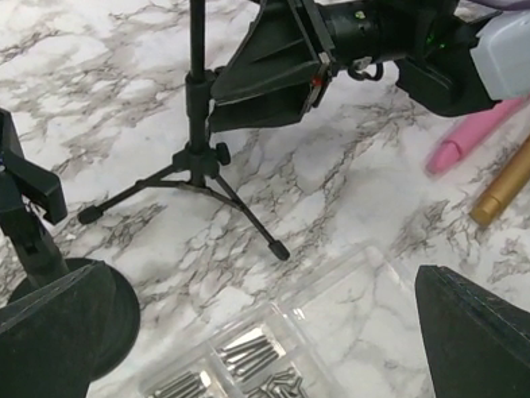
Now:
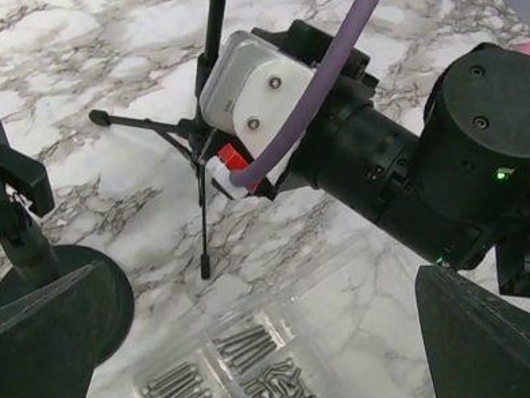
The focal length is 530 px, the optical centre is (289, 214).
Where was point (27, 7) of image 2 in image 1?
[40, 33]
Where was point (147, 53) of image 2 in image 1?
[154, 75]
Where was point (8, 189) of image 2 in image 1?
[24, 199]
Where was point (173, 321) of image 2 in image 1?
[178, 332]
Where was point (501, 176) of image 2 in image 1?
moved
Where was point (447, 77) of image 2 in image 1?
moved
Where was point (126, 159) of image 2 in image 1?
[133, 176]
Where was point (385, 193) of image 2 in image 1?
moved
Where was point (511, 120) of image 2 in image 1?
moved
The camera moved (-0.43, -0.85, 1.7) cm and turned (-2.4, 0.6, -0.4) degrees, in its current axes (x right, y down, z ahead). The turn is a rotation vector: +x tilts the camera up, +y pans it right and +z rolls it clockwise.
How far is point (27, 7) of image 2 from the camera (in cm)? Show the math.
Match in image 1: (40, 33)
Lens distortion: small
With the camera's turn undone = (40, 33) rotated by (2.4, -0.6, 0.4) degrees = (31, 5)
Shift in x = 31 - 27 = 4 px, too small to triangulate
Estimated depth ≈ 55.6 cm
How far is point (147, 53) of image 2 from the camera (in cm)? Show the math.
Match in image 1: (154, 75)
Lens distortion: small
With the camera's turn undone = (154, 75) rotated by (2.4, -0.6, 0.4) degrees = (147, 50)
Shift in y = 50 - 53 = -3 px, too small to triangulate
Estimated depth ≈ 56.4 cm
